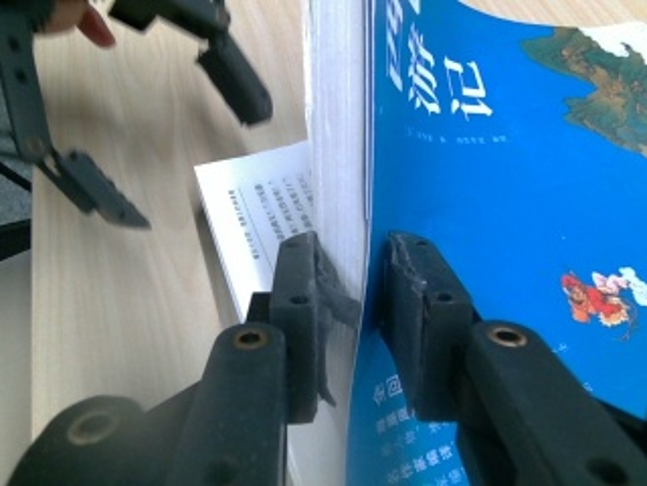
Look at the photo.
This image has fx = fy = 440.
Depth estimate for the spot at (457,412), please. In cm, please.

Approx. 7.7 centimeters.

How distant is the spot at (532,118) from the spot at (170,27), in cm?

Approx. 23.1 centimeters.

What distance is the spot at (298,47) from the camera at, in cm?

Approx. 27.7 centimeters.

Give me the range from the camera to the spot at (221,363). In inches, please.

Approx. 2.5 inches.

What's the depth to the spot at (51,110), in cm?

Approx. 25.1 centimeters.

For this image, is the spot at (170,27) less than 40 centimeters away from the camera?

Yes.

